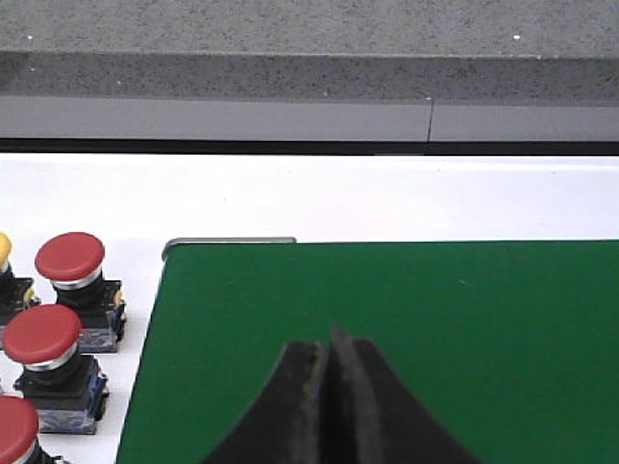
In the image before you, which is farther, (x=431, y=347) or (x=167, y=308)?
(x=167, y=308)

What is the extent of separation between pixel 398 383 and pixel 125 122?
0.53 m

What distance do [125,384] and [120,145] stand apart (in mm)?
255

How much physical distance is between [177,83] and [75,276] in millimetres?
223

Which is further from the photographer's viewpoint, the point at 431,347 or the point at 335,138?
the point at 335,138

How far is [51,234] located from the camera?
0.52 m

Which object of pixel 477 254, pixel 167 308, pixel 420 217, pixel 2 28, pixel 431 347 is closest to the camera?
pixel 431 347

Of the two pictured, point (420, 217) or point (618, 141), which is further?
point (618, 141)

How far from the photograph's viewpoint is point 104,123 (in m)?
0.59

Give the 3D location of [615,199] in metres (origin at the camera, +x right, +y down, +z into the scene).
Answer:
(0.244, -0.026, 0.538)

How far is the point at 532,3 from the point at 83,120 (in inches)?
15.88

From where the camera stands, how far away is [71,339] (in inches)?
13.78

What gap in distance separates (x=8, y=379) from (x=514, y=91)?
0.42m

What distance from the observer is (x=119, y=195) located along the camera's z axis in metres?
0.55

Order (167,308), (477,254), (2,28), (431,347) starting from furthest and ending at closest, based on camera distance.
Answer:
1. (2,28)
2. (477,254)
3. (167,308)
4. (431,347)

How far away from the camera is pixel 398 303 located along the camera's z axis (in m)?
0.37

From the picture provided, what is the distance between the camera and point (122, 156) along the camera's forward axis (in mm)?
592

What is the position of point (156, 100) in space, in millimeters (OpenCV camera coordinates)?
(-126, -109, 565)

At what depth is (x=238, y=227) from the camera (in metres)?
0.52

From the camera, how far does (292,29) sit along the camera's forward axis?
0.56 metres

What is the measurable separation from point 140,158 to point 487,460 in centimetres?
40.5

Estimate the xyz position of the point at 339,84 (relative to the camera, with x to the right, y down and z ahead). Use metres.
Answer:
(0.024, -0.119, 0.546)

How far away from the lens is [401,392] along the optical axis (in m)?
0.10
